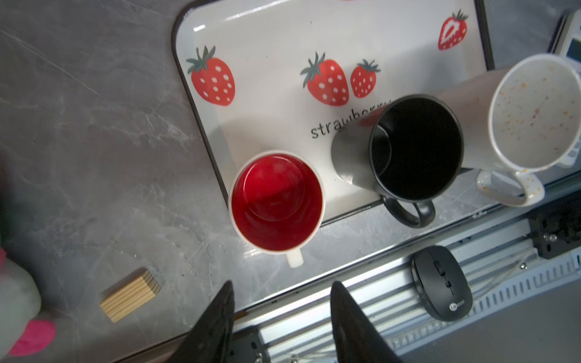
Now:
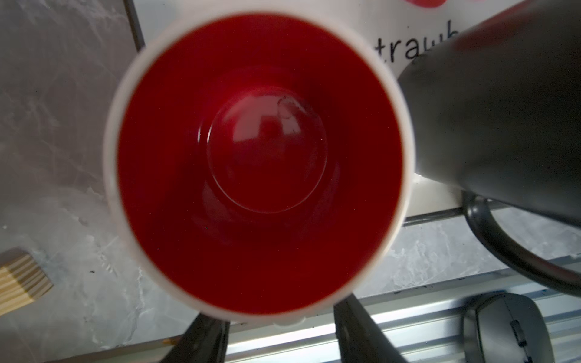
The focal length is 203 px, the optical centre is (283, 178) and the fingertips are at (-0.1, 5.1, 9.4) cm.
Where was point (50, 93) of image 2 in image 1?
[162, 179]
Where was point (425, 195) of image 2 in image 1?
[363, 195]
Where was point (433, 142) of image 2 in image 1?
[358, 169]
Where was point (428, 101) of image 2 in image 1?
[352, 149]
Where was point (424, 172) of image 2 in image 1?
[357, 184]
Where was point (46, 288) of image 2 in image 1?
[158, 289]
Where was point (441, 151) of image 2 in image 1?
[363, 173]
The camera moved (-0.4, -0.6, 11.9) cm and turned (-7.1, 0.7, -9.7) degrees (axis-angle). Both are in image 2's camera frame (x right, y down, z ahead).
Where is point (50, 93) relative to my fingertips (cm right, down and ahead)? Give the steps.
Same point in image 1: (162, 179)
Lens distortion: small
Without the rotation = (162, 179) rotated by (7.1, -0.7, 9.7) degrees = (161, 133)
Parallax in x = 161 - 50 = 111 px
Pixels from centre = 161 - 283 = -122 px
Depth = (focal length × move right - pixels from centre × move ahead) / parallax = (203 × (-0.4) - (-122) × 11.9) / 111 = (-81.2 - (-1451.8)) / 111 = 1370.6 / 111 = 12.3 cm
Right of the camera ≈ -14.1 cm
Down from the camera ≈ -4.8 cm
From the fingertips = (right, down, depth) - fingertips = (-14.1, -4.8, 12.3) - (-0.1, 5.1, 9.4) = (-14.0, -9.9, 2.9) cm
Between the fingers? no
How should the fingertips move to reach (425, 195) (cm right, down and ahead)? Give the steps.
Same point in image 1: (363, 195)
Lens distortion: small
Without the rotation = (363, 195) rotated by (7.1, -0.7, 9.7) degrees = (358, 183)
Parallax in x = 358 - 425 = -67 px
Pixels from centre = 358 - 283 = 75 px
Depth = (focal length × move right - pixels from centre × move ahead) / parallax = (203 × (-0.4) - 75 × 11.9) / (-67) = (-81.2 - 892.5) / (-67) = -973.7 / (-67) = 14.5 cm
Right of the camera = (x - centre x) × depth / focal length = (425 - 283) × 14.5 / 203 = 10.1 cm
Down from the camera = (y - centre y) × depth / focal length = (195 - 178) × 14.5 / 203 = 1.2 cm
From the fingertips = (right, down, depth) - fingertips = (10.1, 1.2, 14.5) - (-0.1, 5.1, 9.4) = (10.2, -3.9, 5.1) cm
Between the fingers? no
